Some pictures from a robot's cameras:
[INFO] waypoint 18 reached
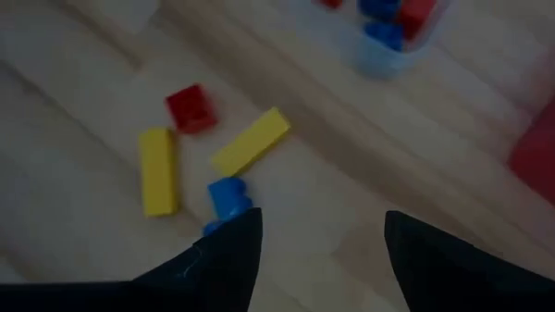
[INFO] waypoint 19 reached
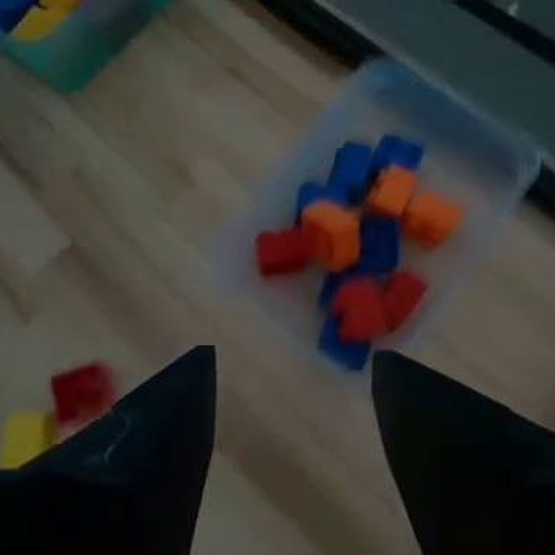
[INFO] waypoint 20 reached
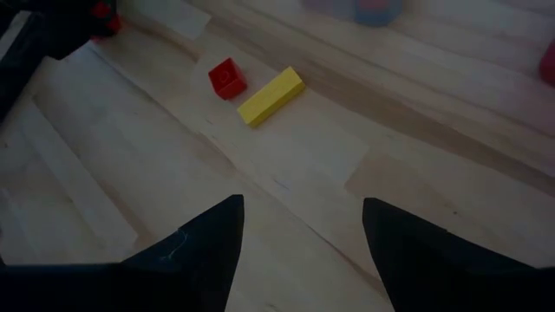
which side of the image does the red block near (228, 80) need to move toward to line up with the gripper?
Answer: right
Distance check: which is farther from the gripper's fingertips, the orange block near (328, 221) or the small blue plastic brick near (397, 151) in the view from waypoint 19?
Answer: small blue plastic brick
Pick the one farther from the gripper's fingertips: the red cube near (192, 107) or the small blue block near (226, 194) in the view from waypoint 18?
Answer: red cube
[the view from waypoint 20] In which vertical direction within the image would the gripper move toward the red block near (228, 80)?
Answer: up
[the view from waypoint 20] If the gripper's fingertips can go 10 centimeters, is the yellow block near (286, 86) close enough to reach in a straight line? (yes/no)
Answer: No
